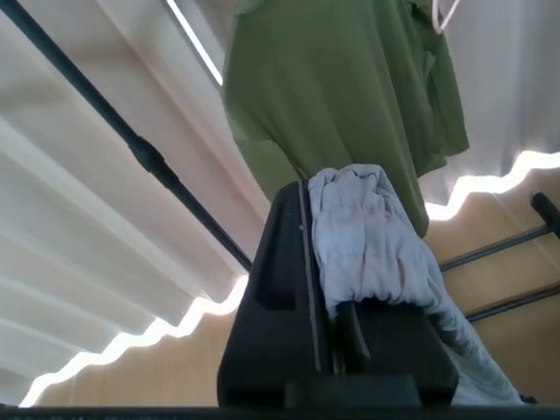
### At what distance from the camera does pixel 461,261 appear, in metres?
~1.088 m

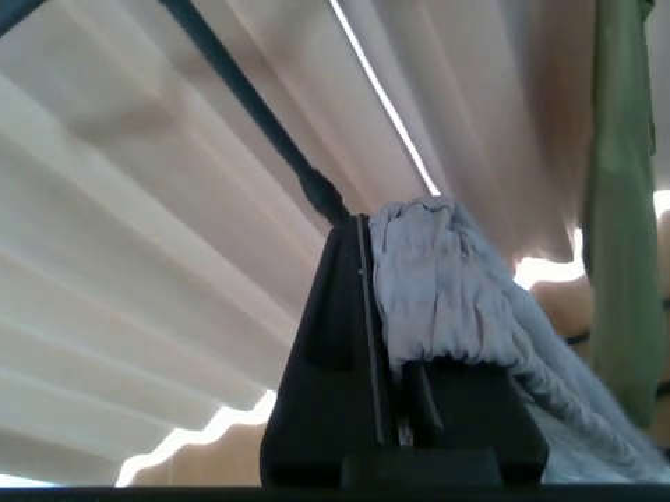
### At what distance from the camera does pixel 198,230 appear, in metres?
~0.815 m

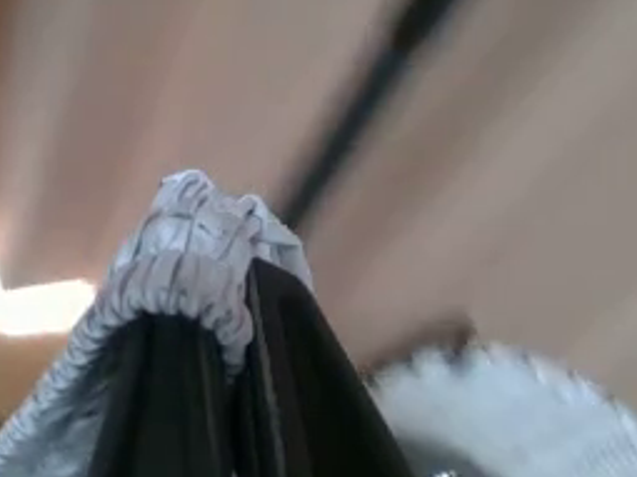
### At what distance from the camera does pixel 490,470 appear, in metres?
~0.713 m

